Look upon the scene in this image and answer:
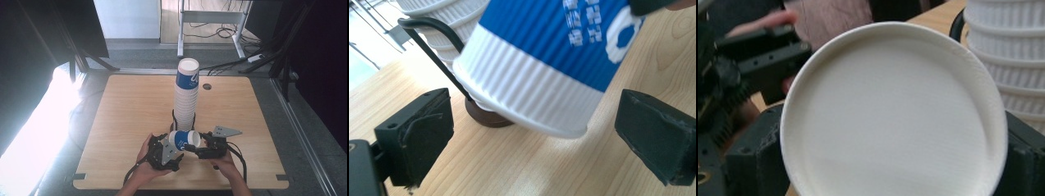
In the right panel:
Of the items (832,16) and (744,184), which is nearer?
(744,184)

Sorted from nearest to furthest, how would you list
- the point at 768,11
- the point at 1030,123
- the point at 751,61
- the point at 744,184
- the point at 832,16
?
the point at 744,184 → the point at 1030,123 → the point at 751,61 → the point at 768,11 → the point at 832,16

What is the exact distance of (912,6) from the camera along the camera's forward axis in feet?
4.731

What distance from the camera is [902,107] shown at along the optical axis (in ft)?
0.242

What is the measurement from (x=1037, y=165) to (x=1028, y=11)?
0.227ft

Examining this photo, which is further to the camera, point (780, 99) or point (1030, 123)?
point (780, 99)

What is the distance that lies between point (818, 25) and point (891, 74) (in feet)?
4.087

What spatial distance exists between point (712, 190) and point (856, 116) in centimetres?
3.9

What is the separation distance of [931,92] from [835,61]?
0.028m

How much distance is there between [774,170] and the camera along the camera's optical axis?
74mm

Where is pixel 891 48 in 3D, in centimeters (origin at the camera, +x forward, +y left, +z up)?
(7.5, -0.5, 1.4)

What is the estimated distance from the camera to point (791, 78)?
0.176m

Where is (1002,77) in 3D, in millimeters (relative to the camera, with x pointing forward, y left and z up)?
(135, -64, 10)

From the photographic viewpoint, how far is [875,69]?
75mm

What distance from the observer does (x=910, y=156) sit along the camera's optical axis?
0.072 metres

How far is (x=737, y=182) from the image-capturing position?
2.61 inches

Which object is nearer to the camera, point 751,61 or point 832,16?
point 751,61

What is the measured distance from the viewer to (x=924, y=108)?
0.074m

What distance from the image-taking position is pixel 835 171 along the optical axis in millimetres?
71

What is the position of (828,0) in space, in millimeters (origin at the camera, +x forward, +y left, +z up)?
(1228, 198, 443)

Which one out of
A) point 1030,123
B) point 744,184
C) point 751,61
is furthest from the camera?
point 751,61

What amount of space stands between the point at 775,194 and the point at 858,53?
46 millimetres

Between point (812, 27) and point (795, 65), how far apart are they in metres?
1.131
